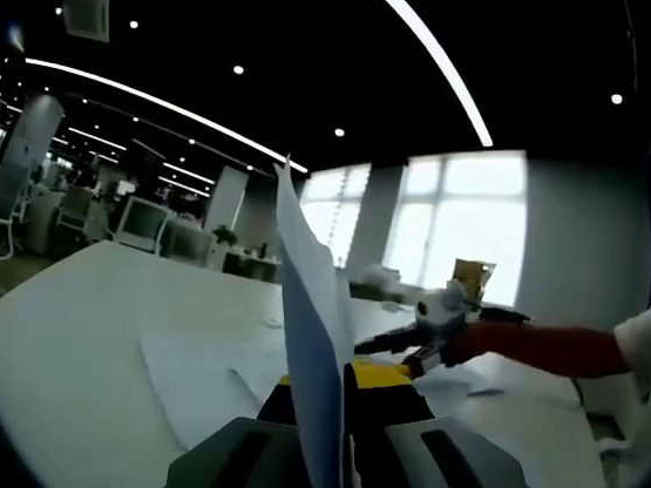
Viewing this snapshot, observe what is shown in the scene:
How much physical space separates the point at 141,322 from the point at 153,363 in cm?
10.6

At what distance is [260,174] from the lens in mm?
5766

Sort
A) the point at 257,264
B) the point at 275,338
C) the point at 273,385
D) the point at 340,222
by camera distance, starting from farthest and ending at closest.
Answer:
the point at 340,222
the point at 257,264
the point at 275,338
the point at 273,385

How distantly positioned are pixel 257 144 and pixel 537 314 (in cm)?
460.2

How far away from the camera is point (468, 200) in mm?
2532

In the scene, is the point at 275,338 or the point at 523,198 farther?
the point at 523,198

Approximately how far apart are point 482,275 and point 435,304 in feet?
4.886

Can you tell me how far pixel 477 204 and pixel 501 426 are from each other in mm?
2812

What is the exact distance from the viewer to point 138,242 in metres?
1.639

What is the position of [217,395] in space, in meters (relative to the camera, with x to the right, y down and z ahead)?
(-0.101, 0.138, 0.180)

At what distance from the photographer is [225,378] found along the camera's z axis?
21.7 centimetres

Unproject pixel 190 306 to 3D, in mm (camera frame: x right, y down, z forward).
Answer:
(-256, 117, 406)

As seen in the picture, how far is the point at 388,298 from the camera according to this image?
2.657m

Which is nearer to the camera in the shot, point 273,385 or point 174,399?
point 174,399

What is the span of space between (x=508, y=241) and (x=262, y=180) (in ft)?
17.467

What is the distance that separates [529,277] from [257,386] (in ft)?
8.551

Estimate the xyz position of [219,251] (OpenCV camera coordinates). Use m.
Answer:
(-1.347, 0.094, 2.950)

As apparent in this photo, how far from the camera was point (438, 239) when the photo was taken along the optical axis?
2708mm

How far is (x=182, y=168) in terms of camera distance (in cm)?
528.0

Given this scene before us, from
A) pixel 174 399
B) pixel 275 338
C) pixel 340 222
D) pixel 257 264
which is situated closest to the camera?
pixel 174 399

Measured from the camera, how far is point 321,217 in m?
4.402

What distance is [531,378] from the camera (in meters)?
0.350
